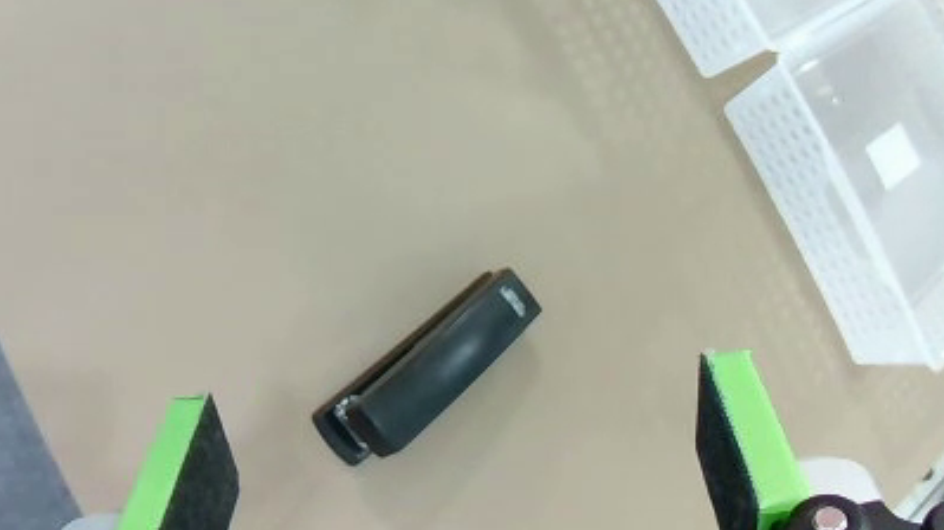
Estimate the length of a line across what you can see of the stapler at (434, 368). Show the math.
Real span ≈ 12.1 cm
Edges: (335, 450), (529, 291)
Span in the image = √((529 - 335)² + (450 - 291)²) = 251 px
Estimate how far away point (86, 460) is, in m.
0.369
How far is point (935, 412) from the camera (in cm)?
50.5
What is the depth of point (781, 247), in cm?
50.7
